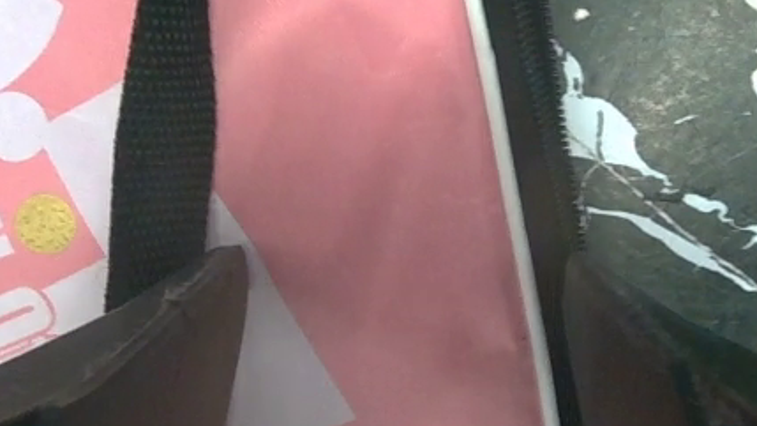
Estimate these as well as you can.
Q: Is the black strap at (164, 129)'s pixel x-coordinate greater than half the image width?
A: No
Q: If the black strap at (164, 129) were shoved to the left across the picture, would it head toward the edge or the middle?
A: The edge
